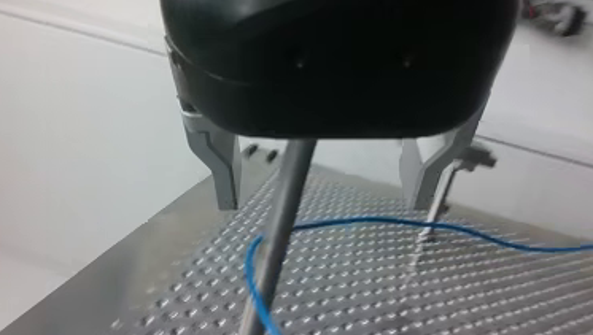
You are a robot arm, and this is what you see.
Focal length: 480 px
[request] The upright grey post at pixel (x=274, y=238) or the point at (x=104, y=143): which one is nearer the camera?
[reply] The upright grey post at pixel (x=274, y=238) is closest.
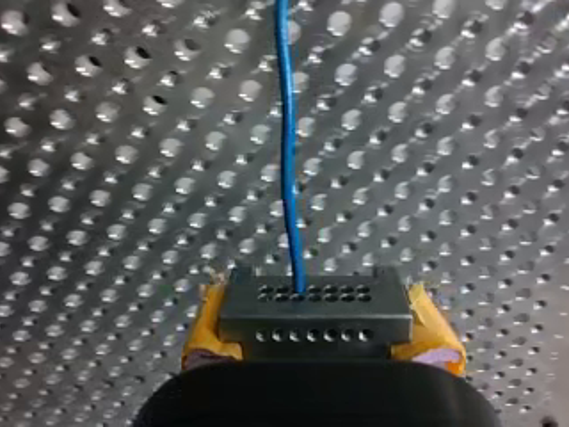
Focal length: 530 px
[request] The point at (x=22, y=217) or the point at (x=420, y=77): which one is nearer the camera?
[reply] The point at (x=420, y=77) is closest.
